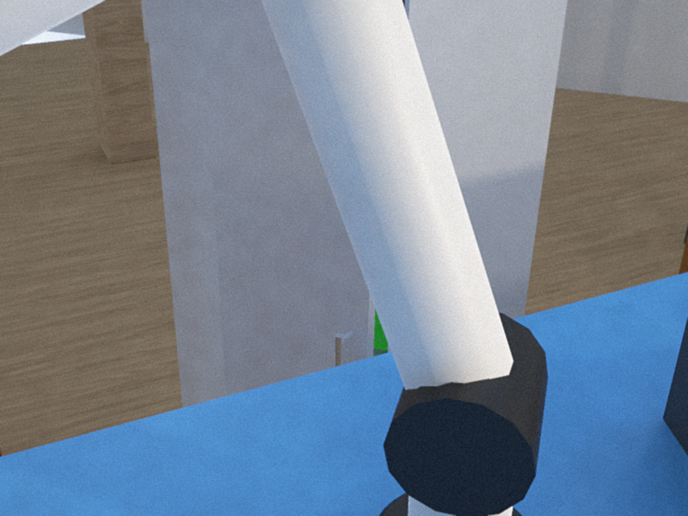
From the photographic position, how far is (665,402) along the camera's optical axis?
2.531 feet

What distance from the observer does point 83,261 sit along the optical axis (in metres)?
2.66

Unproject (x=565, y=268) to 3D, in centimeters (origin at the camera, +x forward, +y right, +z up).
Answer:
(266.5, 65.0, -3.2)

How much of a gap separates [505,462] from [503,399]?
0.113 ft

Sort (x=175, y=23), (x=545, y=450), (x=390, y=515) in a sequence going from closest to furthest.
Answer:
(x=390, y=515) < (x=545, y=450) < (x=175, y=23)

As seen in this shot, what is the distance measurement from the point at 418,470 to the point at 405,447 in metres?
0.02

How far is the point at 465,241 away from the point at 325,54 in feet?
0.40

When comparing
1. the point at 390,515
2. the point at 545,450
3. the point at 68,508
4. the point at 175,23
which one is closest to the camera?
the point at 390,515

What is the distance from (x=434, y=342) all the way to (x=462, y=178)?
1.21 metres

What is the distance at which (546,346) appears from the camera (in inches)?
33.07

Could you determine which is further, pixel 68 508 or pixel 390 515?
pixel 68 508

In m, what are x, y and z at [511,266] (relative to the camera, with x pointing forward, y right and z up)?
(1.828, 0.337, -0.016)

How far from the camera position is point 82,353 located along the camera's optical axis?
7.429ft

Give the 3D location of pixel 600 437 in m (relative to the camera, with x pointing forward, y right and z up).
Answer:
(0.731, 0.207, -0.144)

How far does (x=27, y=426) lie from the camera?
2020mm

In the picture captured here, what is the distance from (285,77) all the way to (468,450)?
82.4cm

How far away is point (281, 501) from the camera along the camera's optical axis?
0.66 m

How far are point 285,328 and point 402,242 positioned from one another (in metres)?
0.99

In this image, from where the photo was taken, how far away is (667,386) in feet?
2.59

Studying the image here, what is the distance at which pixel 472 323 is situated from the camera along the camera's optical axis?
1.576 ft

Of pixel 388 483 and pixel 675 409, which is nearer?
pixel 388 483

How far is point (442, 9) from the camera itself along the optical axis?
1.47 meters

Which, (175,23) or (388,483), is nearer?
(388,483)
